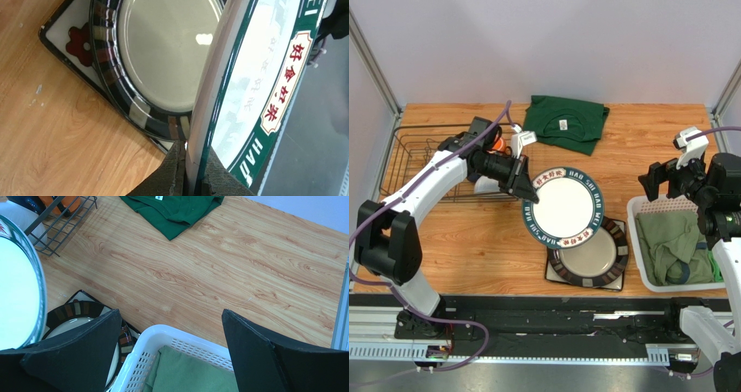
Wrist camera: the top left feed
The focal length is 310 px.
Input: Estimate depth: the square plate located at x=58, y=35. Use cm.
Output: 26.6 cm
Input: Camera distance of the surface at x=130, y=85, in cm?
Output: 29.9 cm
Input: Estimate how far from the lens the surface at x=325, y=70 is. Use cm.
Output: 63.5 cm
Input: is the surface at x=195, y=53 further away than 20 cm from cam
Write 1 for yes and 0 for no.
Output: 1
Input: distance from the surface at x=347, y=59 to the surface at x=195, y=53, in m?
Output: 0.509 m
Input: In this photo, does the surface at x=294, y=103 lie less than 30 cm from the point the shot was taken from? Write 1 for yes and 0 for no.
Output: 0
